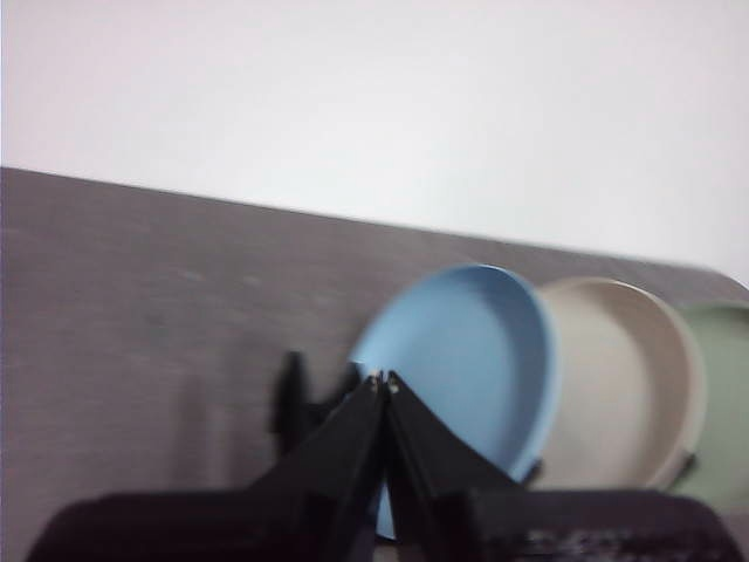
Operator: distance gripper fingertips→the blue plate at column 466, row 336?
1: 274 millimetres
2: 551 millimetres
Robot: 1: 274 millimetres
